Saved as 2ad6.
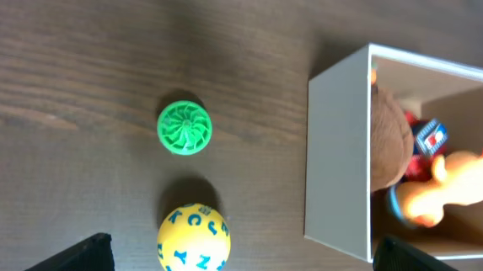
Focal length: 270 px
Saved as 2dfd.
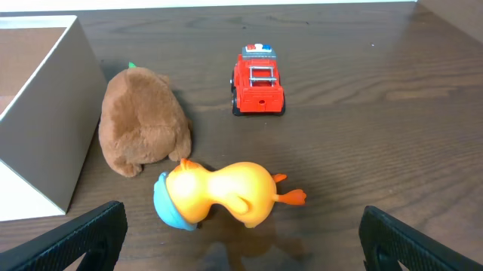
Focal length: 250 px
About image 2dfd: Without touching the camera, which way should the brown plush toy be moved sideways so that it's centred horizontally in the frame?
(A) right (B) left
A

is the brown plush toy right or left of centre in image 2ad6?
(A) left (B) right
B

